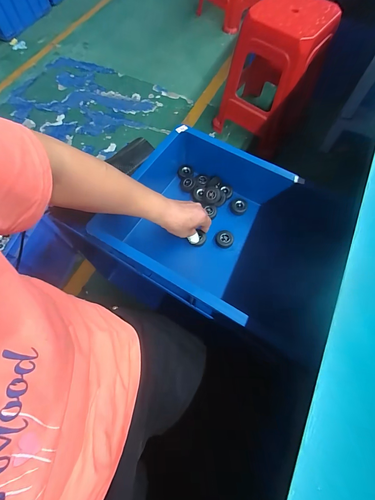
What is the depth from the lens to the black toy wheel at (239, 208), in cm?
56.1
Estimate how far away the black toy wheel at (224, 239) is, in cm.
53.2
